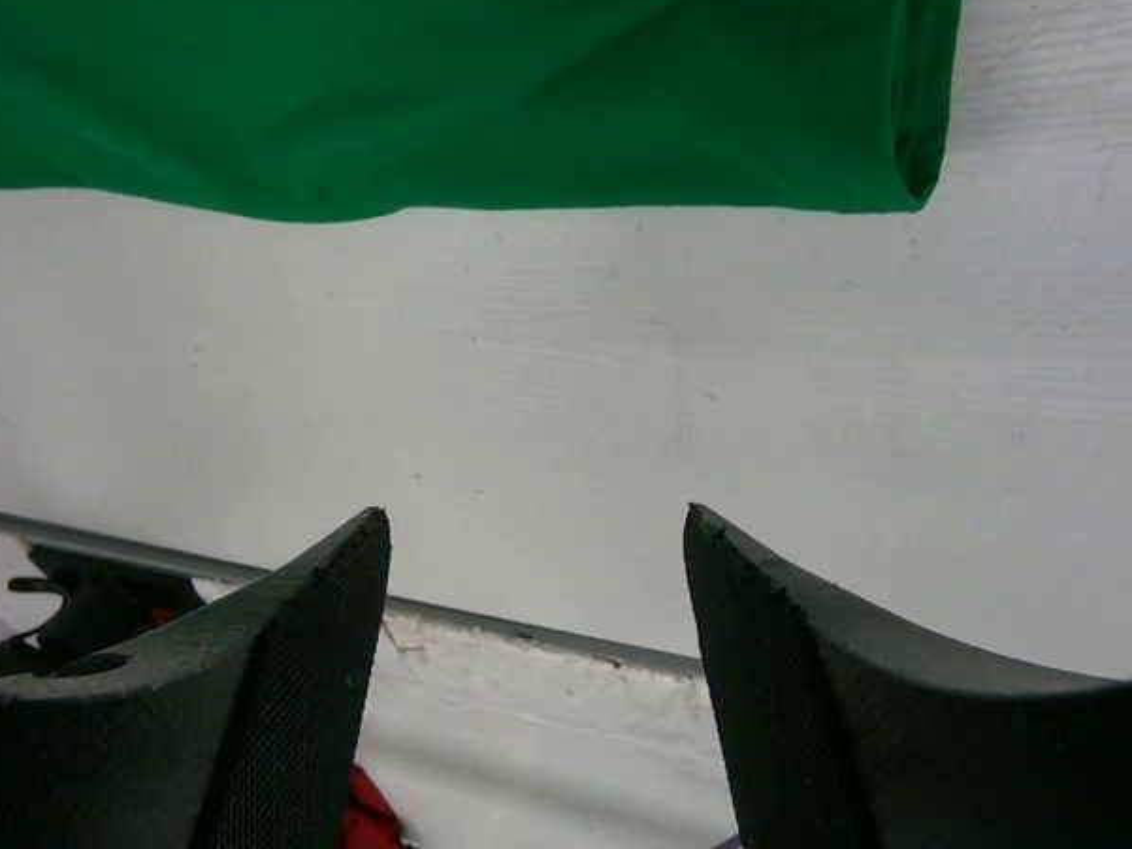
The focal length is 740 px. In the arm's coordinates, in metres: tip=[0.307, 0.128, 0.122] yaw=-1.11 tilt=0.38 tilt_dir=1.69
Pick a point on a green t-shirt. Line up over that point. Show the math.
Green t-shirt: pixel (272, 81)
Spot straight below the gripper: (671, 230)
Error right in the picture ≈ -0.132 m
Error up in the picture ≈ 0.031 m
Picture right, in the arm's axes = (cos(yaw), sin(yaw)) = (cos(-1.11), sin(-1.11)) = (0.445, -0.896)
Picture up, in the arm's axes = (-sin(yaw), cos(yaw)) = (0.896, 0.445)
Move = error right * picture right + error up * picture up = -0.132 * (0.445, -0.896) + 0.031 * (0.896, 0.445) = (-0.031, 0.132) m
Goal = tip + move = (0.307, 0.128) + (-0.031, 0.132) = (0.276, 0.260) m
Distance to move = sqrt((-0.031)^2 + 0.132^2) = 0.136 m
Lined up before moving (within 0.02 m)? 0.136 >= 0.02, so no
